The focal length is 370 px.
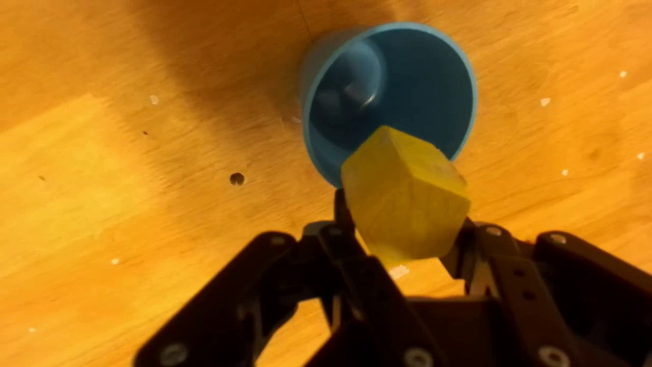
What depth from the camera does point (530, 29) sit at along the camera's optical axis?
9.68 inches

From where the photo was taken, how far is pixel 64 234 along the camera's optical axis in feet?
0.792

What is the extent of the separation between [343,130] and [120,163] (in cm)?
13.9

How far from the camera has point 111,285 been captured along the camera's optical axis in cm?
26.5

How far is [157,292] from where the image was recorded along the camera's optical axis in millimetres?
276

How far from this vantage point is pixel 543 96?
10.63 inches

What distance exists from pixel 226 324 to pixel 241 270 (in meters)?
0.020

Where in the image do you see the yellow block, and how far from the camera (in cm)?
(407, 199), 12.2 cm

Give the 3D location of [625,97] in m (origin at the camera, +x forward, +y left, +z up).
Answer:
(0.286, -0.228, 0.066)

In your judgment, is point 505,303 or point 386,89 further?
point 386,89

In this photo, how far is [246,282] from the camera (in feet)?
0.322

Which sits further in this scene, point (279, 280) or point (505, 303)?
point (279, 280)

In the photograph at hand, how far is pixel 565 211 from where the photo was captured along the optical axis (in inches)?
12.83

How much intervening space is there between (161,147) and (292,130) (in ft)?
0.267

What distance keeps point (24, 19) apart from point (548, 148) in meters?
0.345

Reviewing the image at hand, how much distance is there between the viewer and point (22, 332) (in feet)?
0.876

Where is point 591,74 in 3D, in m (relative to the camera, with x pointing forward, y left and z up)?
(0.270, -0.191, 0.080)
